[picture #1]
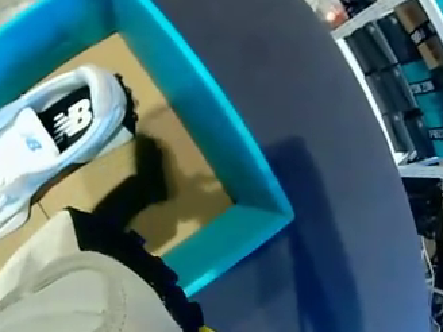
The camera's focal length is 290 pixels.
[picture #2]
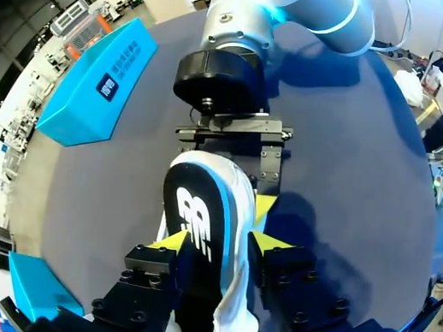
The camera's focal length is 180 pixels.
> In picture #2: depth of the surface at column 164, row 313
I'd estimate 4.9 cm.
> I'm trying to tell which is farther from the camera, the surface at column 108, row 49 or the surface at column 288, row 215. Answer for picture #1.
The surface at column 108, row 49, I'd say.
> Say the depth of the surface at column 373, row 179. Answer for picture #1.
The camera is 45.1 cm from the surface at column 373, row 179.
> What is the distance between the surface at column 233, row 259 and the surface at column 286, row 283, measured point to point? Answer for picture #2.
Looks like 5.1 cm.
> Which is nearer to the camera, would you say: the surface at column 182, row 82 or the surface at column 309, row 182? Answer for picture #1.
Looks like the surface at column 182, row 82.
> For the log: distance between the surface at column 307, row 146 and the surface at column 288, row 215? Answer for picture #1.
approx 19.7 cm
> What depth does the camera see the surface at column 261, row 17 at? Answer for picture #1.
Estimated at 41.1 cm.
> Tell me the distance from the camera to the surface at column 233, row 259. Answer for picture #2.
10.8 cm from the camera.
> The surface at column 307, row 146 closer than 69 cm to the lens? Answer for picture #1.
Yes.
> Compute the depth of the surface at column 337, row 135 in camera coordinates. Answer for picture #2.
Close to 22.0 cm.
